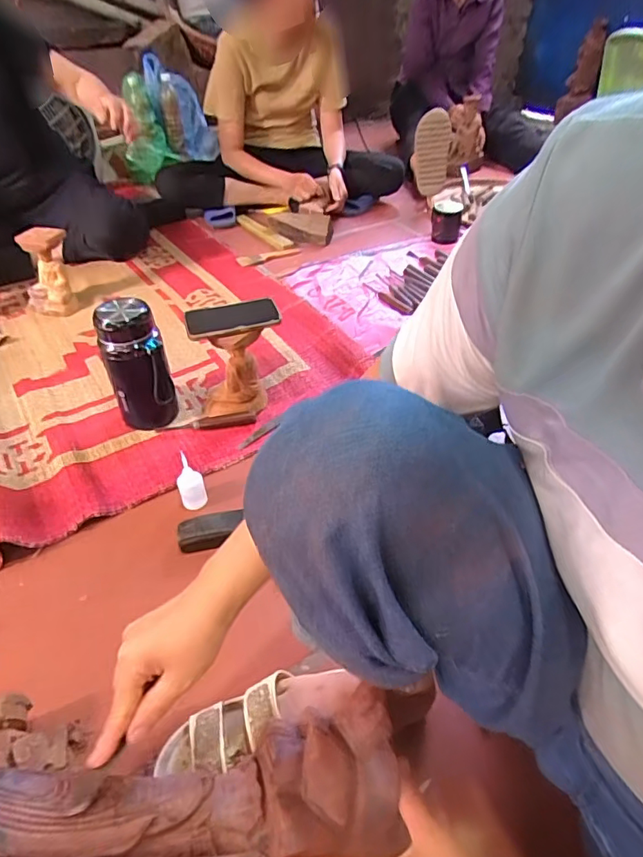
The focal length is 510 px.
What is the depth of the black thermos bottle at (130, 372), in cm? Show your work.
Endpoints: (117, 297), (155, 431)
Physical size ≈ 22.9 cm
Size in pixels = sqrt((155 - 117)^2 + (431 - 297)^2) = 139 px
Distance from the camera = focal length * physical size / size in pixels = 510 * 22.9 / 139 = 84.0 cm
